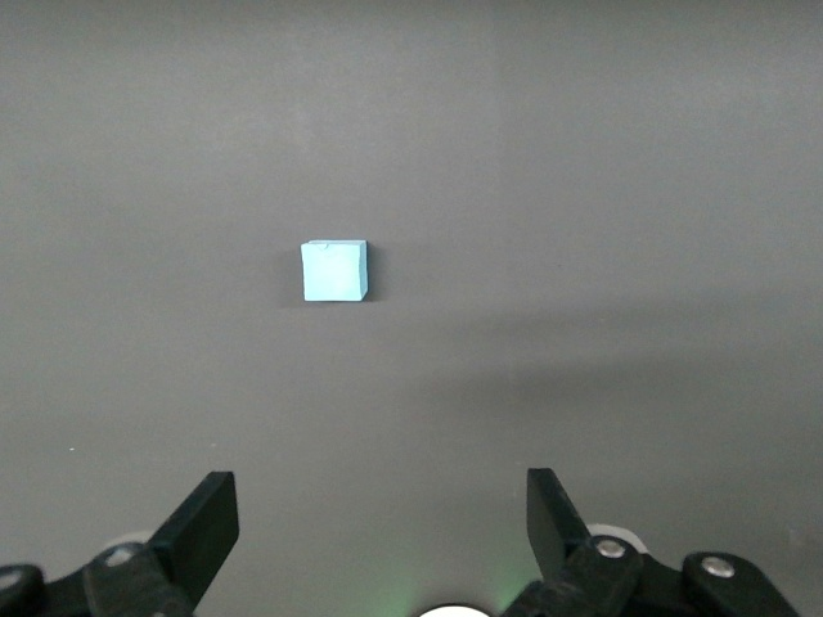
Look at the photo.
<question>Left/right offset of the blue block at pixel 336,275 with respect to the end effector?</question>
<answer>left 74 millimeters</answer>
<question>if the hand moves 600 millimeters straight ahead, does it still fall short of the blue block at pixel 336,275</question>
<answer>nope</answer>
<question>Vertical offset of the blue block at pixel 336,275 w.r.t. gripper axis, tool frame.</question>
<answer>up 71 millimeters</answer>
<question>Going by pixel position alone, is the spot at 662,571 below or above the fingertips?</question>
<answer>below</answer>
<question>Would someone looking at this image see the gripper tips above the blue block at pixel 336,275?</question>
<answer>nope</answer>
